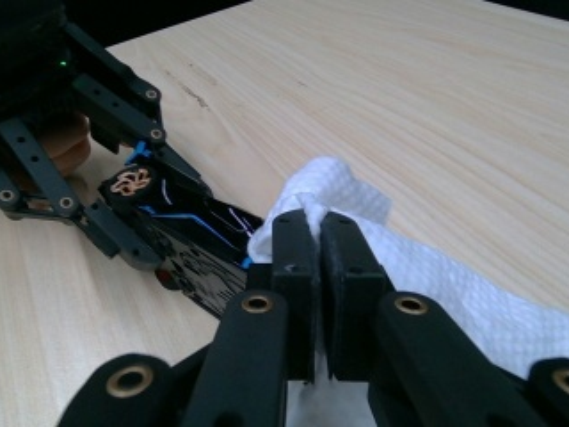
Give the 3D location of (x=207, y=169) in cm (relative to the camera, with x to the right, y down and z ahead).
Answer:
(-5.2, -2.9, 25.9)

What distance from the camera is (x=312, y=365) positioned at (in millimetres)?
77

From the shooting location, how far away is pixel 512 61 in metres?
0.323

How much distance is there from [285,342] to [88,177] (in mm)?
254

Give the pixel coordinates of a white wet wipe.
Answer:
[445, 285]

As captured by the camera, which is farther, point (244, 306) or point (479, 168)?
point (479, 168)

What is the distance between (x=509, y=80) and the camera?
11.86 inches

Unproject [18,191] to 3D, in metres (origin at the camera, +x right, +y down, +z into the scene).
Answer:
(-0.113, -0.009, 0.159)

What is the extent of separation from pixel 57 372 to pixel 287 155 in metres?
0.178

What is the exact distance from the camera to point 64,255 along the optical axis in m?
0.217

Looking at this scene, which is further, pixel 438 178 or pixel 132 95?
pixel 438 178

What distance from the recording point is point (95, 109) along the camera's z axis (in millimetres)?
185

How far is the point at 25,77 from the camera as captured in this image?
16.7cm

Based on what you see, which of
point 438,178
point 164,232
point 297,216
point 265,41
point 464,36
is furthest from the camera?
point 265,41

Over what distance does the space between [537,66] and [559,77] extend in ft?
0.068

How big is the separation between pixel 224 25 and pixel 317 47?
131 mm

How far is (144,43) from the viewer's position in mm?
429

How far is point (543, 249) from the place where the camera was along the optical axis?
0.630ft
